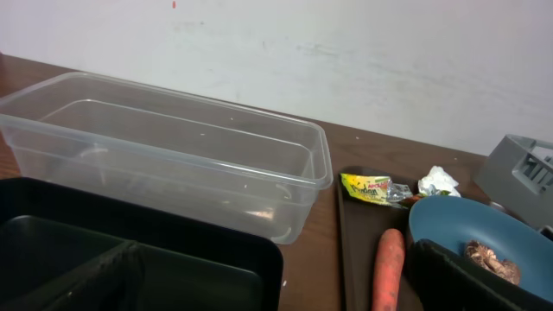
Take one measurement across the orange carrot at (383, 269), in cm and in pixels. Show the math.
Actual span ≈ 2.6 cm
Edges: (374, 268), (400, 272)
Apparent span = √((400 - 374)² + (272 - 268)²) = 26 px
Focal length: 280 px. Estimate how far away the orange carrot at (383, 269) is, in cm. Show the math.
Distance = focal length · actual span / apparent span = 280 · 2.6 / 26 = 28.0 cm
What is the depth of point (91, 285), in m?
0.069
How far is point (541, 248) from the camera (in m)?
0.337
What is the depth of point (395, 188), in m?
0.427
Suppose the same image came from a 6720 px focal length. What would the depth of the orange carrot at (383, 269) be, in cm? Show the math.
Distance = focal length · actual span / apparent span = 6720 · 2.6 / 26 = 672.0 cm
